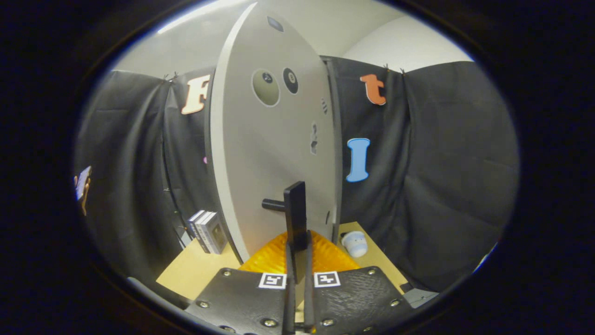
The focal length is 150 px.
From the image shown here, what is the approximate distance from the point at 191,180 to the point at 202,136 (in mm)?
328

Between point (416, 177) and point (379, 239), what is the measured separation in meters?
0.742

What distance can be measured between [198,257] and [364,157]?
1182mm

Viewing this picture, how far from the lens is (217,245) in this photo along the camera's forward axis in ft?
2.080

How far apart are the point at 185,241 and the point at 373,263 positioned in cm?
139.4

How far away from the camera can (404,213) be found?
3.161 feet

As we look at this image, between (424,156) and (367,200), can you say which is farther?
(367,200)

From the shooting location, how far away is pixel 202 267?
1.604 ft

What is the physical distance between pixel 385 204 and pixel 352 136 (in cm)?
64.1

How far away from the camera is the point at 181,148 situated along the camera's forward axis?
2.404 ft

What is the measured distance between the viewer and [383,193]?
95.4 cm

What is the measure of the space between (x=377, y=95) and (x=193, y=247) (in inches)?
60.85

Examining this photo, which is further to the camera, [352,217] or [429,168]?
[352,217]

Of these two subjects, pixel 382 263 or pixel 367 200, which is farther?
pixel 367 200

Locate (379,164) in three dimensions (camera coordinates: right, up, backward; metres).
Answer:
(0.501, 0.065, -0.887)

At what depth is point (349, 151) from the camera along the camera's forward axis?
865 mm

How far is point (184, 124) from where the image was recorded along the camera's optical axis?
0.702 meters

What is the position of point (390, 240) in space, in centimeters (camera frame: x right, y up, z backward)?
(83.5, -71.3, -111.8)

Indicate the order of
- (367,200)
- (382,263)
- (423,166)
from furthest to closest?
1. (367,200)
2. (423,166)
3. (382,263)

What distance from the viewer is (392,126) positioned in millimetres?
798

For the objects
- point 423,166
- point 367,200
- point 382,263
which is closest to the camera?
point 382,263

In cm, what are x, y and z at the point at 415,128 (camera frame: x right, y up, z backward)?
(74.6, 33.6, -74.1)

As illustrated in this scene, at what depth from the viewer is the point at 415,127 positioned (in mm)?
743
